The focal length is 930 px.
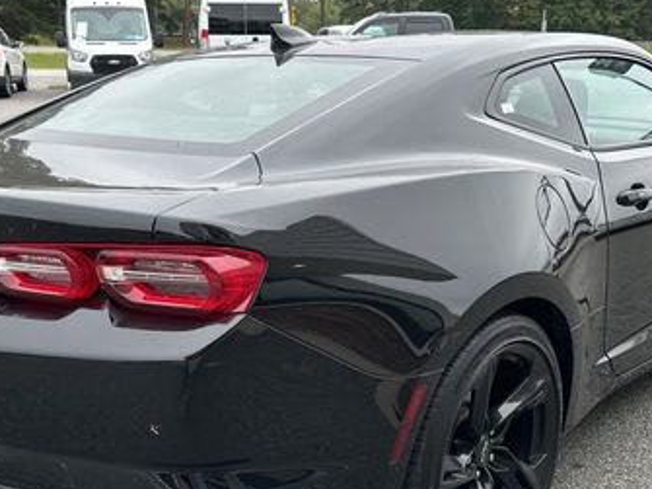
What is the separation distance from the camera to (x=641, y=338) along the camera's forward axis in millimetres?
3253

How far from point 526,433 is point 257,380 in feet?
3.58

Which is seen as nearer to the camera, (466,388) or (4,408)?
(4,408)

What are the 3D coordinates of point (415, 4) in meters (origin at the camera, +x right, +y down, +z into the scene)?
(7.52, -20.13, 80.76)

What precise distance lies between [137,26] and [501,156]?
64.4ft

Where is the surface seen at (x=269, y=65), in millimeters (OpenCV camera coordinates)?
(-181, -567, 3014)

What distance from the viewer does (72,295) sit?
1.85 metres

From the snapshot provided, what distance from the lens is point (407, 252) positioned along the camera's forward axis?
2.12 meters

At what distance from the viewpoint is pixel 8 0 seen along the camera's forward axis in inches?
2389

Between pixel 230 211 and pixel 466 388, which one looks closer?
pixel 230 211

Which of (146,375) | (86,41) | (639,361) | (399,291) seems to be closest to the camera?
(146,375)

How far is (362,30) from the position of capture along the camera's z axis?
20887 mm

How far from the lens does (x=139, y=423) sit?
70.4 inches

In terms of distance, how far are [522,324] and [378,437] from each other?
0.61 m

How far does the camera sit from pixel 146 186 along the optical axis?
1975mm

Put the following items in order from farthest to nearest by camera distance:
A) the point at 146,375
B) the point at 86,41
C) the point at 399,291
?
the point at 86,41, the point at 399,291, the point at 146,375

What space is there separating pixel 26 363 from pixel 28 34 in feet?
209

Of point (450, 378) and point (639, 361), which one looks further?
point (639, 361)

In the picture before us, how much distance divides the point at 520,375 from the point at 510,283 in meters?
0.32

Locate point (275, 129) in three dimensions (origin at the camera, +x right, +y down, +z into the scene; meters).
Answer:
(-0.13, -0.29, 2.38)

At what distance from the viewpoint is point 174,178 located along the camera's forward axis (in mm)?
2047

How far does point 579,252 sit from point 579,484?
0.88 m

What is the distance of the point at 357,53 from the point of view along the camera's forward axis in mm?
2956
